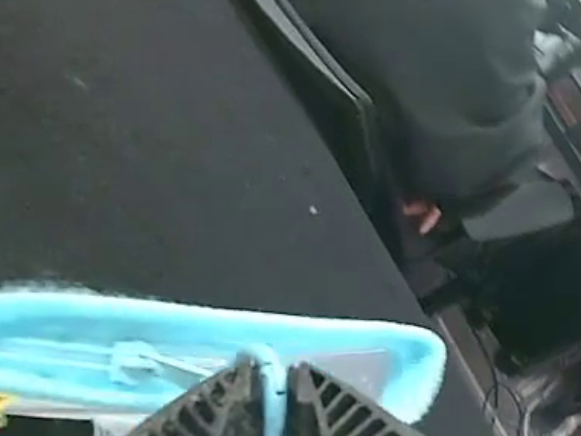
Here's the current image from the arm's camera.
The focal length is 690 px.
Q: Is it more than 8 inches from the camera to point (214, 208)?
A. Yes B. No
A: A
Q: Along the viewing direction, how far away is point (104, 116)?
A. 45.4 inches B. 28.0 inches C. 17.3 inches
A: C
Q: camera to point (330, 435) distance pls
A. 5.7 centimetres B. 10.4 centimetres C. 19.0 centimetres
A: B
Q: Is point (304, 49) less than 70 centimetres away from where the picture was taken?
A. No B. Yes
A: B
